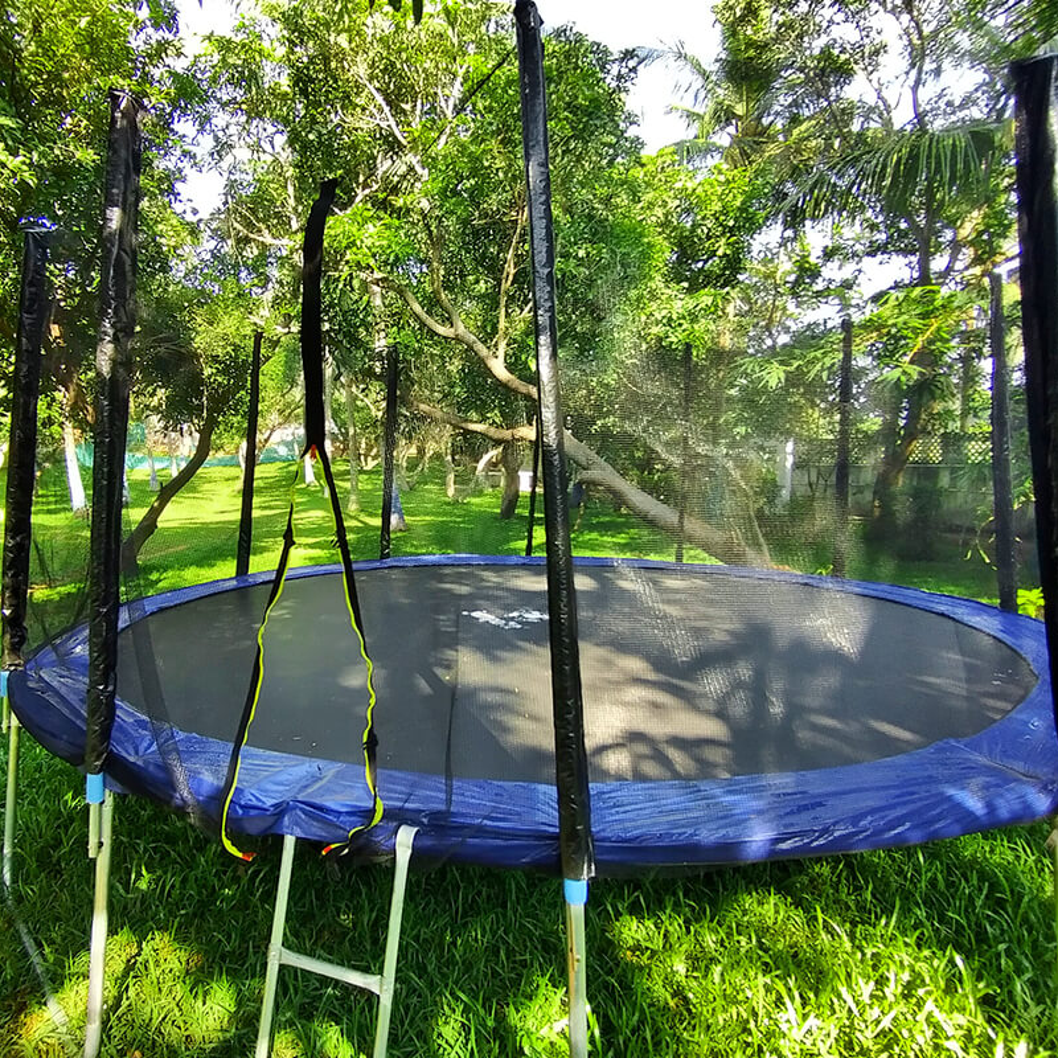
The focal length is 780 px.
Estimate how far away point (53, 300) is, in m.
3.063
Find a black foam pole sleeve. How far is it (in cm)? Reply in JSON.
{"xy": [1050, 405], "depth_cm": 182.4}
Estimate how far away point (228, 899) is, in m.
2.548
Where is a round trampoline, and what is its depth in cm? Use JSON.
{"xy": [661, 706], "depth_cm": 296.2}
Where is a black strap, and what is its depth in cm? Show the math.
Location: (287, 541)
Opposite edges: (320, 184), (324, 851)
Apparent size = √((324 − 320)² + (851 − 184)²) = 667 px
Physical size ≈ 175.5 cm
Depth = focal length × physical size ÷ apparent size = 780 × 175.5 ÷ 667 = 205.2 cm
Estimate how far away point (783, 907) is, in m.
2.408
